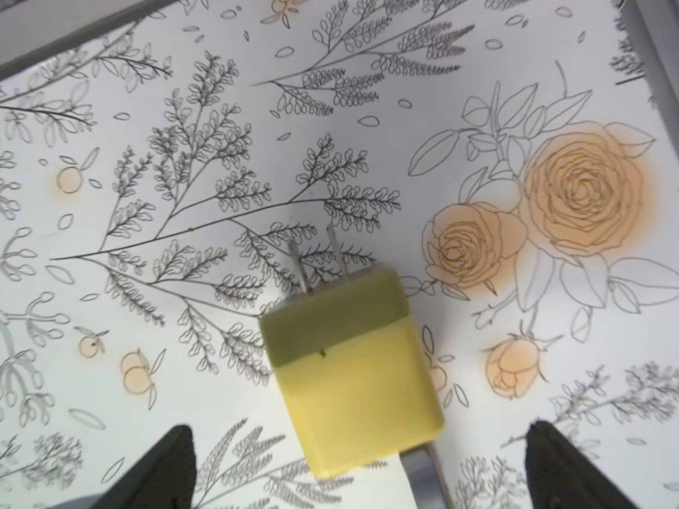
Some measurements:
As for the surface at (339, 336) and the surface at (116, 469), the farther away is the surface at (116, 469).
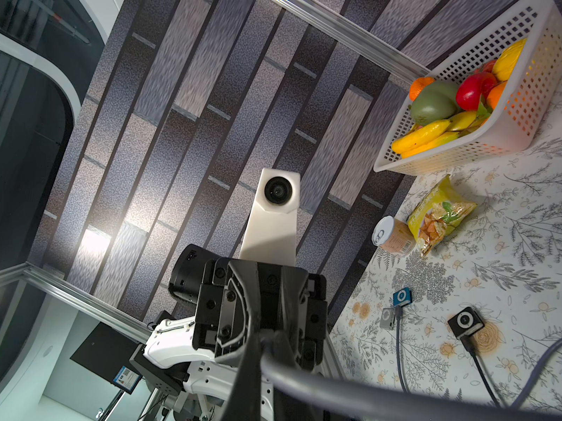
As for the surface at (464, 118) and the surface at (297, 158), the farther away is the surface at (297, 158).
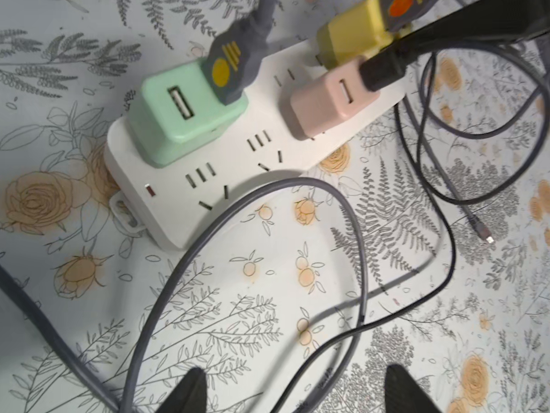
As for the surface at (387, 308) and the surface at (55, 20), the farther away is the surface at (387, 308).
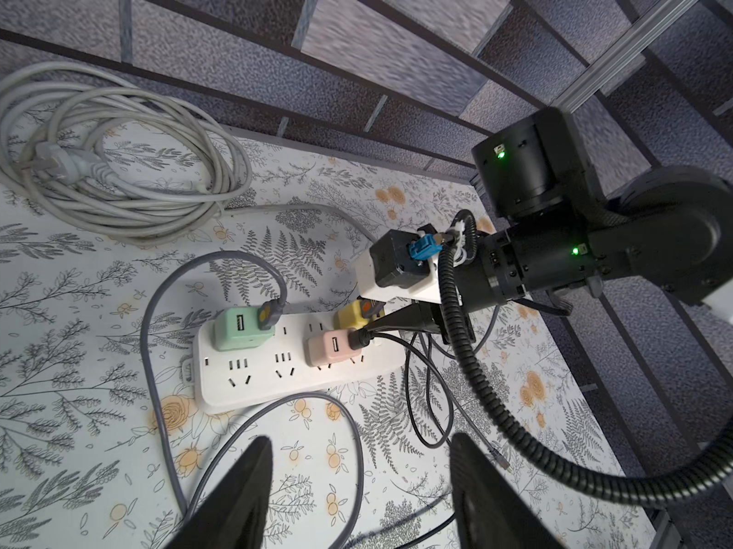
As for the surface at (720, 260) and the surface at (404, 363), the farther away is the surface at (404, 363).
